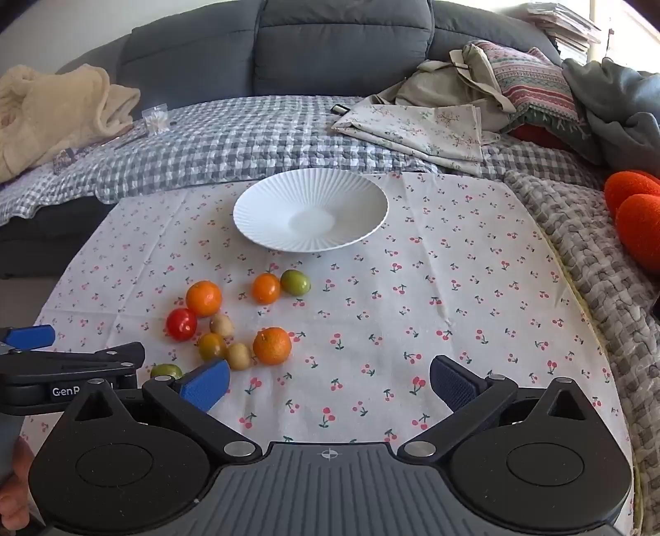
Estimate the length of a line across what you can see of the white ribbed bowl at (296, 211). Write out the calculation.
True span ~ 21.1 cm
Edge pixels: (233, 210), (387, 210)
Span in pixels = 387 - 233 = 154 px
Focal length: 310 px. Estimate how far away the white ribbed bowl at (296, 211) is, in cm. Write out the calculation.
Depth = focal length * true span / span in pixels = 310 * 21.1 / 154 = 42.5 cm
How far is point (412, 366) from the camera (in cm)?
28.2
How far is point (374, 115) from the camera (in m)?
0.62
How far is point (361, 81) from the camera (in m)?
0.80
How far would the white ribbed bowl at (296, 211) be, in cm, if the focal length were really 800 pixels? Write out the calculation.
Depth = focal length * true span / span in pixels = 800 * 21.1 / 154 = 109.6 cm
